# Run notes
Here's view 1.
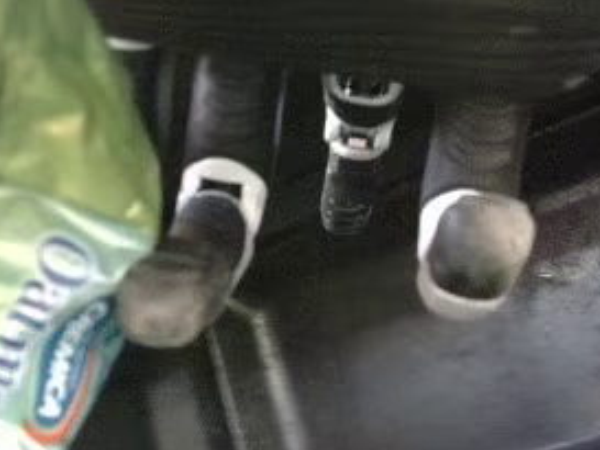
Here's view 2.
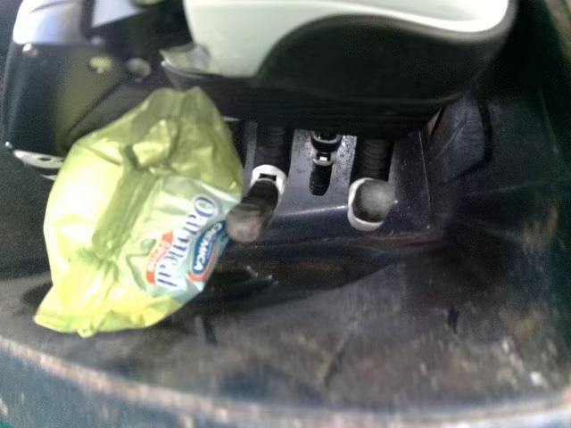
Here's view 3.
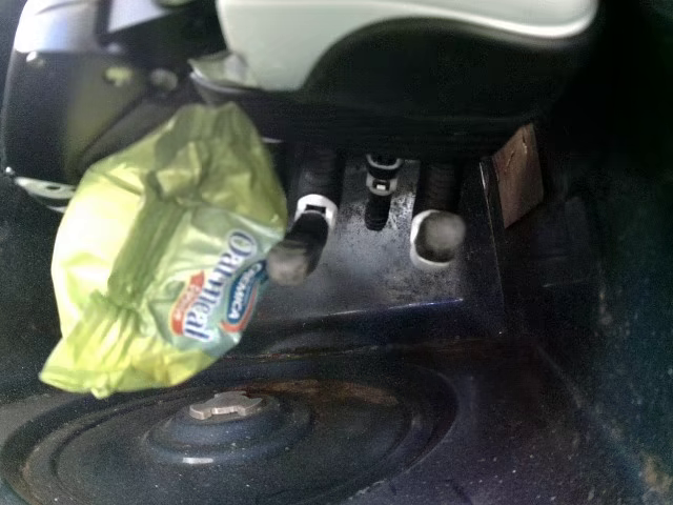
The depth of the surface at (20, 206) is 8.2 inches.
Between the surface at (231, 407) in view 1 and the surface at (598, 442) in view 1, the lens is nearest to the surface at (598, 442) in view 1.
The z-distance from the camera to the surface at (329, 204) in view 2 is 13.4 inches.
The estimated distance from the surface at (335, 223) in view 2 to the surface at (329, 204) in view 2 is 0.9 inches.
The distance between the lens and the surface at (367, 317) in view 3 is 12.8 inches.
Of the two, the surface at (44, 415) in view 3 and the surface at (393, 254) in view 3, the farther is the surface at (393, 254) in view 3.
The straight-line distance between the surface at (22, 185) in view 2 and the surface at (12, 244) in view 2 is 2.0 inches.
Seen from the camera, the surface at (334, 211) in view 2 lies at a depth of 13.2 inches.
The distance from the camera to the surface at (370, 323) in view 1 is 18.7 inches.
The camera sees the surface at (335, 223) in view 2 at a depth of 13.0 inches.
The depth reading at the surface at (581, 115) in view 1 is 16.0 inches.
